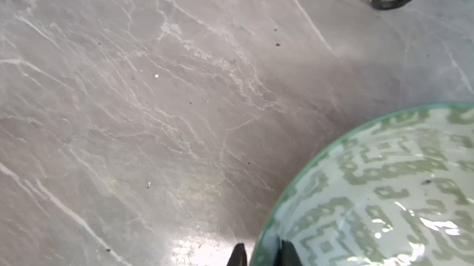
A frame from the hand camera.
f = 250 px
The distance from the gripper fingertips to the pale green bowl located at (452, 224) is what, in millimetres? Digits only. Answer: 85
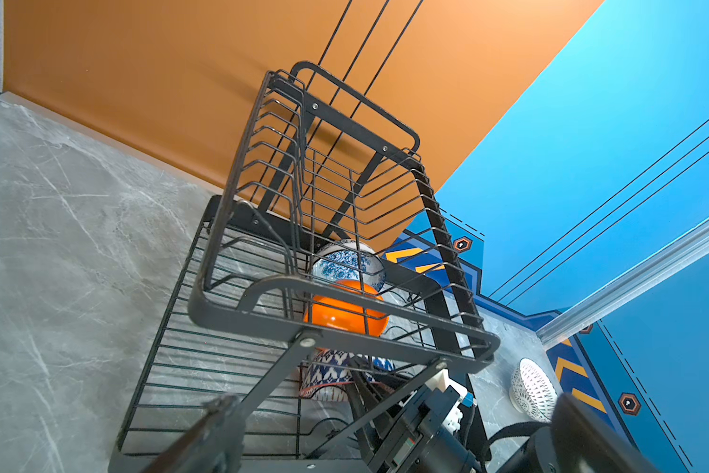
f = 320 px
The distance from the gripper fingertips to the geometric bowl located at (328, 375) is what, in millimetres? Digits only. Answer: 285
